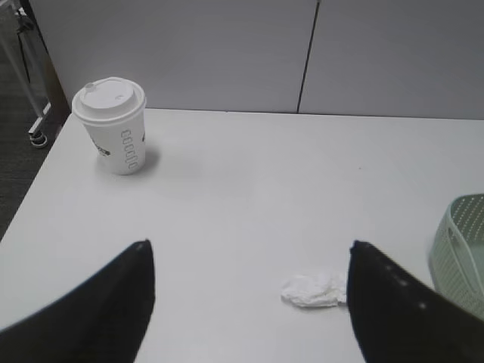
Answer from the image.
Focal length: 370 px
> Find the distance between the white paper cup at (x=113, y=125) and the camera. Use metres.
I'd say 0.443 metres.
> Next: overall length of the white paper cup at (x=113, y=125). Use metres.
Approximately 0.124 metres.
